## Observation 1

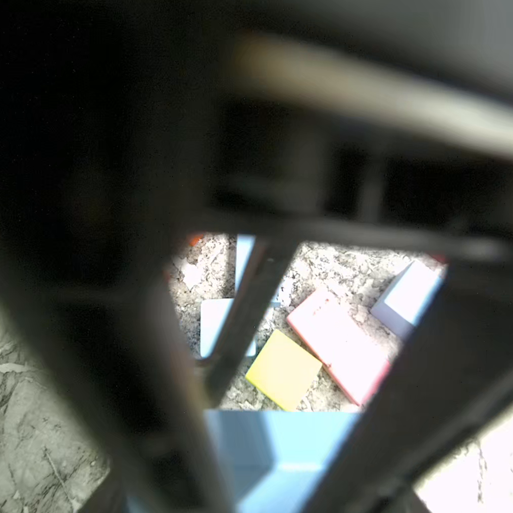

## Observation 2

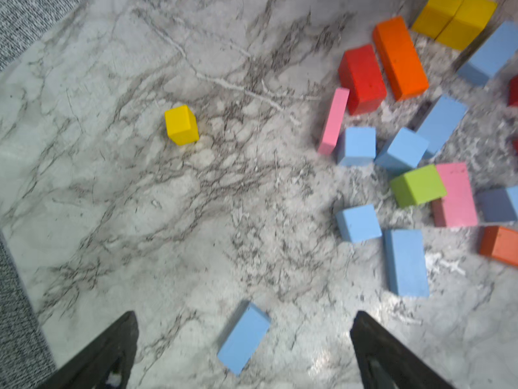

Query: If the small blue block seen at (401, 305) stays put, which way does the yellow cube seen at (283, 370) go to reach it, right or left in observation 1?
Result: right
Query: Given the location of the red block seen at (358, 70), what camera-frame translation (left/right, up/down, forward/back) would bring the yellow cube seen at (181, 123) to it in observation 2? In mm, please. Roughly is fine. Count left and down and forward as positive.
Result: (-192, -45, -21)
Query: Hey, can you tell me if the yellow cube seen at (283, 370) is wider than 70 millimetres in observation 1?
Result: no
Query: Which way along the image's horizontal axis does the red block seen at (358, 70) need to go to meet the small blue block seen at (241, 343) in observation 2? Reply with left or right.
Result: left
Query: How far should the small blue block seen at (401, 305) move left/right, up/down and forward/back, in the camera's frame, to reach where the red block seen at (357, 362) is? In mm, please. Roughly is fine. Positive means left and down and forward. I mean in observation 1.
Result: (+21, +29, +6)
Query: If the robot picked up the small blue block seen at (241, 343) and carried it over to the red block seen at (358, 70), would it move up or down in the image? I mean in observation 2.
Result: up
